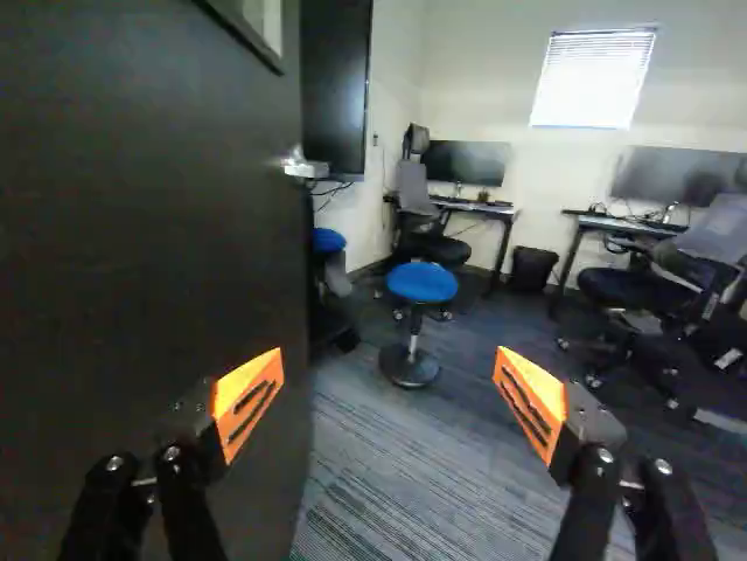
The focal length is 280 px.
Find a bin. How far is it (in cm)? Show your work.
Pixel: (533, 270)
Edges: (513, 268), (548, 274)
Span in pixels = √((548 - 513)² + (274 - 268)²) = 36 px
Real span ≈ 31.4 cm
Depth = focal length · real span / span in pixels = 280 · 31.4 / 36 = 244.2 cm
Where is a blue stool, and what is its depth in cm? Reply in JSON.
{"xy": [421, 283], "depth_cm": 123.2}
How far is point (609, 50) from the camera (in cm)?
201.3
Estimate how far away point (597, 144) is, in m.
2.224
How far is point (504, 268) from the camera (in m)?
2.956
